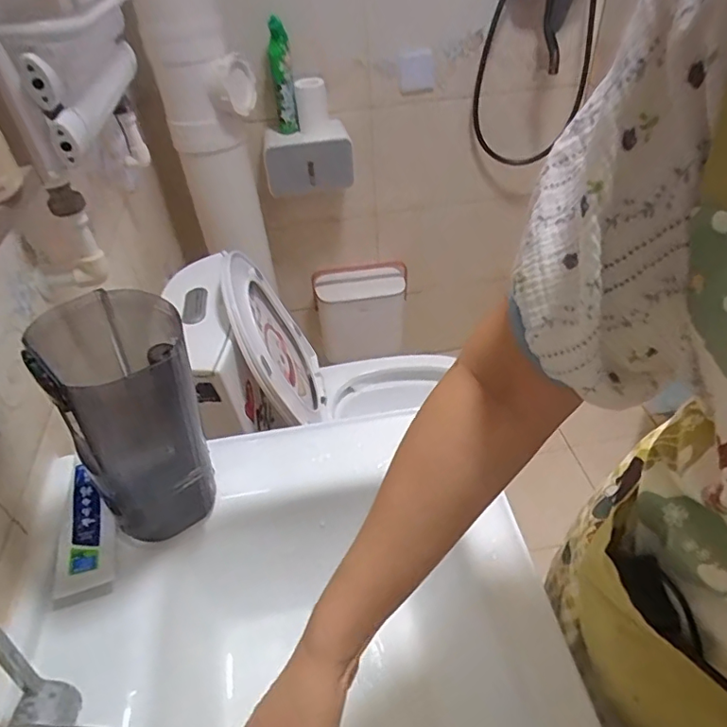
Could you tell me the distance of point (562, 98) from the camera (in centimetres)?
142.7

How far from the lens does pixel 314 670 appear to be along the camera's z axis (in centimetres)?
36.5

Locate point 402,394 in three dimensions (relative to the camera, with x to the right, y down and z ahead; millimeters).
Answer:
(100, 80, 1369)

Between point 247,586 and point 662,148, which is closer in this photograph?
point 662,148

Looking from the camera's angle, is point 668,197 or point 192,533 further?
point 192,533

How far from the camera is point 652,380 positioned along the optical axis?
0.319 m

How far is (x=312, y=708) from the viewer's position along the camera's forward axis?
0.359m

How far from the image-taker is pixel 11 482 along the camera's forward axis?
1.783 feet

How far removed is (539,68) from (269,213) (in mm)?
796

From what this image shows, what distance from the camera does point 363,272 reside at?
5.266ft

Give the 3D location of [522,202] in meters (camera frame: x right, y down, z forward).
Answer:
(0.537, -0.543, 1.801)

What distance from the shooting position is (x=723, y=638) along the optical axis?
0.335m

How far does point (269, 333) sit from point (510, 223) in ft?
3.549

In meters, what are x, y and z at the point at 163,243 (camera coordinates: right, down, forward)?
(-0.493, -0.295, 1.325)

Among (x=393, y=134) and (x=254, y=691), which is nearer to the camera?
(x=254, y=691)

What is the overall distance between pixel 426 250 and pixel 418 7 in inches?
25.88

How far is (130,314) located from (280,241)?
1149 mm

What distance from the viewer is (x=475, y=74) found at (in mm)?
1339

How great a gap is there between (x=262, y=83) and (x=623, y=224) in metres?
1.190

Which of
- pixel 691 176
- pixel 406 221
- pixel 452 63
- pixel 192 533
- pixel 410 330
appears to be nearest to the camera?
pixel 691 176

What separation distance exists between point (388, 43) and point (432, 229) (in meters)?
0.522

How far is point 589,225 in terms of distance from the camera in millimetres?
252

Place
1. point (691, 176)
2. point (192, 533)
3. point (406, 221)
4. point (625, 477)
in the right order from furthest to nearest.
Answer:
point (406, 221) → point (192, 533) → point (625, 477) → point (691, 176)
